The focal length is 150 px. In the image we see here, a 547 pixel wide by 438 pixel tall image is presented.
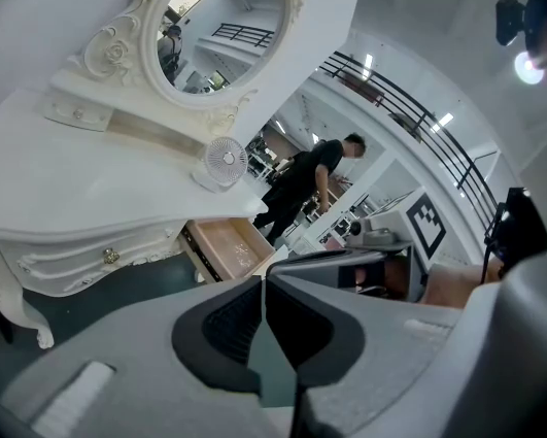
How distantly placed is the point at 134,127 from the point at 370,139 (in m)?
3.121

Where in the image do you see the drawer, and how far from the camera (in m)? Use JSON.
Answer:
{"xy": [228, 247], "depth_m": 0.586}

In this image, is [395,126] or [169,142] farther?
[395,126]

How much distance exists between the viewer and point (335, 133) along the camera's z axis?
3.321 metres

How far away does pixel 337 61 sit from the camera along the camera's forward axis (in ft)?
7.565

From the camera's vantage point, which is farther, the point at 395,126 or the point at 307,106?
the point at 307,106

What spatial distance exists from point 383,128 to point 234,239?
116.48 inches

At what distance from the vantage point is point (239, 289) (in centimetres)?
9.0

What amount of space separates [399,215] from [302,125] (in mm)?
4845

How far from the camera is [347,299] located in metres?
0.075

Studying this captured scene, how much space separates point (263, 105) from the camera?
0.742 meters

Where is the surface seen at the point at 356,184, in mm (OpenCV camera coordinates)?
(1333, -517, 2281)

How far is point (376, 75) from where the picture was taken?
212.6 cm

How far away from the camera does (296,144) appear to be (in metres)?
4.345

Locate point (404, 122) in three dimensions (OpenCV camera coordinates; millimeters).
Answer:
(2518, -1748, 2118)

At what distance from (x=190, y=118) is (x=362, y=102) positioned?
9.694 feet

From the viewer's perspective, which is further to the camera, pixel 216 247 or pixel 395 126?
pixel 395 126

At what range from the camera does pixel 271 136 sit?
4451 millimetres
